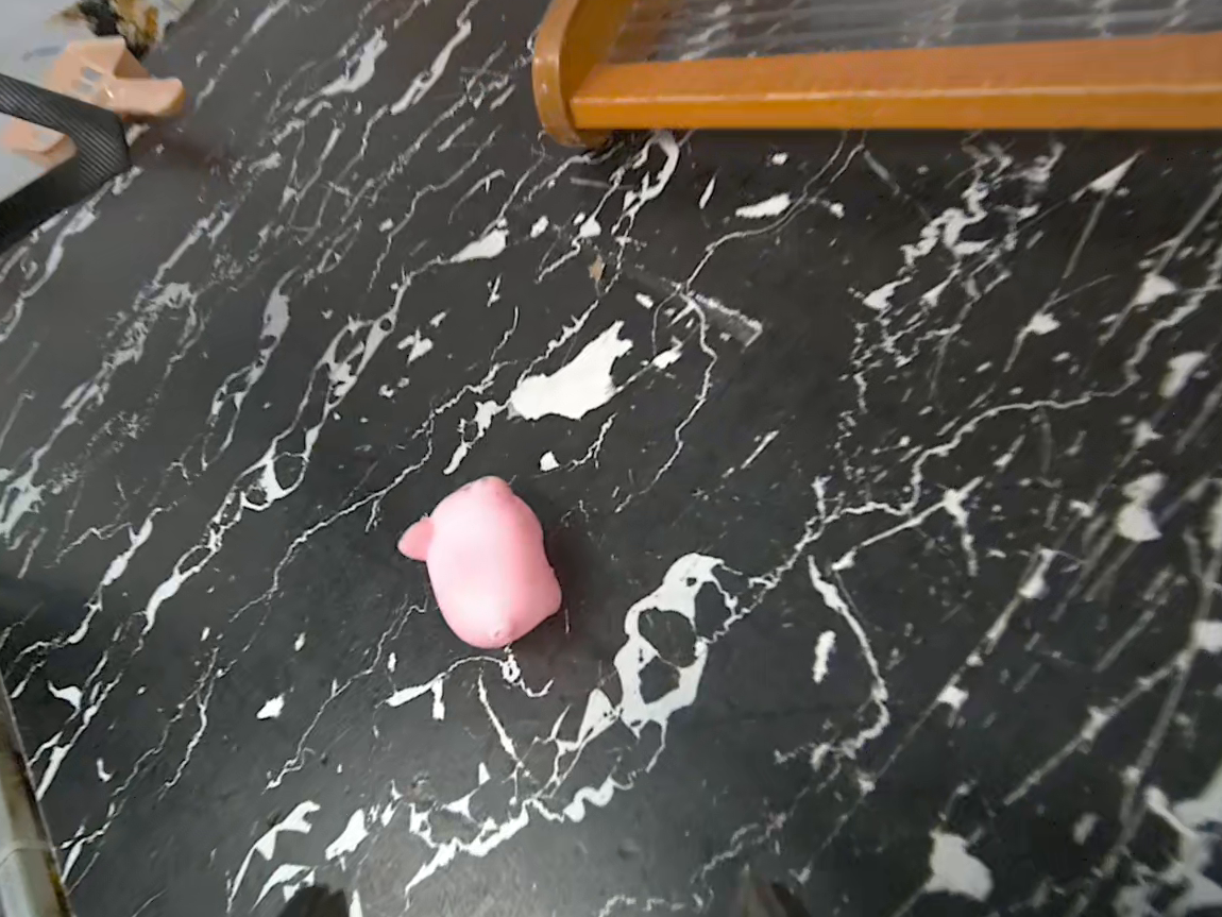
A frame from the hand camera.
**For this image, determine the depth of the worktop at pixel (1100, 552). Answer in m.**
~0.144 m.

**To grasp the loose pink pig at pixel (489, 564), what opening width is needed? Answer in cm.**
~3.2 cm.

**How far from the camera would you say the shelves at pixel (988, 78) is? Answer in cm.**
~17.0 cm.

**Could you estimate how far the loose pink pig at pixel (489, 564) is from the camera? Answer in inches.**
~7.0 in.

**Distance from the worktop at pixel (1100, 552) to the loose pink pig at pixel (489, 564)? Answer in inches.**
~5.1 in.

